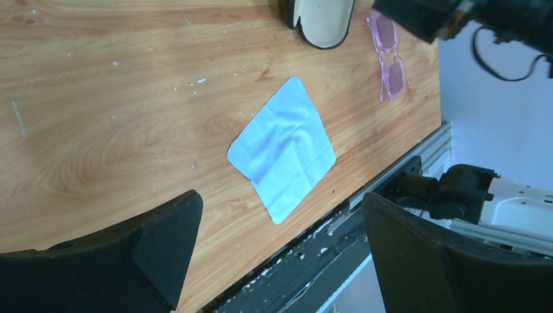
range to the surface at (507, 121) (millimeters): 636
range to the surface at (420, 222) (millimeters): 98
range to the surface at (263, 128) (millimeters): 310
range to the surface at (244, 60) (millimeters): 286
range to the surface at (176, 152) (millimeters): 248
range to the surface at (501, 24) (millimeters): 266
